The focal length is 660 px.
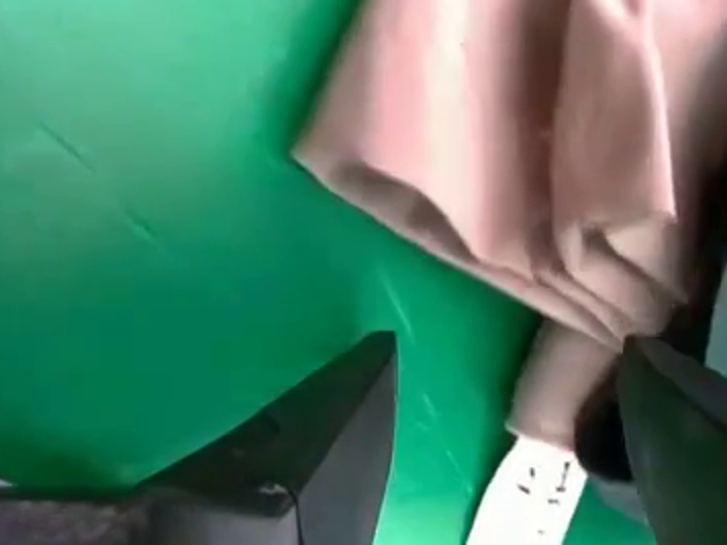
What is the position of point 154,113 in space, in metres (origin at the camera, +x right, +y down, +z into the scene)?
(-0.025, -0.020, 0.083)

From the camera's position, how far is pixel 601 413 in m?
0.121

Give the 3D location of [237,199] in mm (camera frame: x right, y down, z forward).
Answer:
(-17, -10, 92)

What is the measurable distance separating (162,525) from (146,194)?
0.055m

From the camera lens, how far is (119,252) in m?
0.084

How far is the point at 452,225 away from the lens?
0.330 ft

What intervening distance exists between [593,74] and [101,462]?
0.088 meters

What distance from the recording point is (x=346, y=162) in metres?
0.093

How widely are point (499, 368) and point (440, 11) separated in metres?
0.070

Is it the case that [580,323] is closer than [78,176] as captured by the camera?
No

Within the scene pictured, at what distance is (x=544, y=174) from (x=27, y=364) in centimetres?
7.8

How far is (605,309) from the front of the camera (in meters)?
0.112

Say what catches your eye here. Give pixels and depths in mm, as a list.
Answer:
- small white care tag (527,505): 141 mm
- khaki-tan garment (529,105): 104 mm

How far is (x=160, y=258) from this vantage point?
8.7cm

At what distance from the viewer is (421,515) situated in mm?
125

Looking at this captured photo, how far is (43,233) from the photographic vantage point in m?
0.079

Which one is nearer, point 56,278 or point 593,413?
point 56,278
